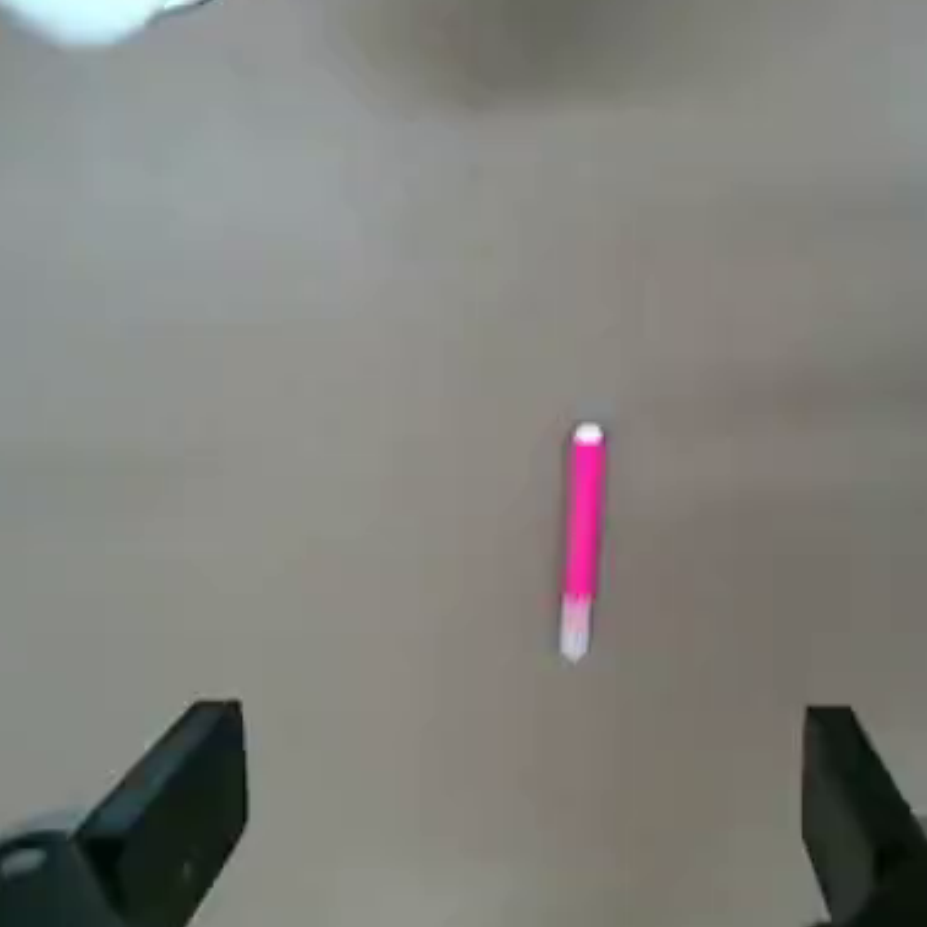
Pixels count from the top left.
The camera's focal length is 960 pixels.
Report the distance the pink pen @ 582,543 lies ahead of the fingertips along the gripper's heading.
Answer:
about 14.1 inches
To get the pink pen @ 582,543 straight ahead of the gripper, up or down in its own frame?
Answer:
down
